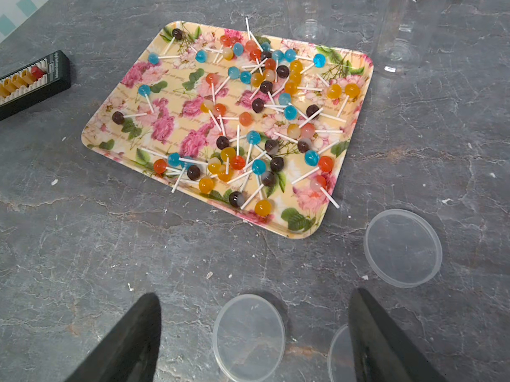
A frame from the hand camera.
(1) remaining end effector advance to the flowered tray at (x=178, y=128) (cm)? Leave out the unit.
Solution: 24.6
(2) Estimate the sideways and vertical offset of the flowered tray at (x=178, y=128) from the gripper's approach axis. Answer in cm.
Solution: left by 8.8; down by 3.4
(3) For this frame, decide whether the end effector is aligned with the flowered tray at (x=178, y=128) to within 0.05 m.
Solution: no
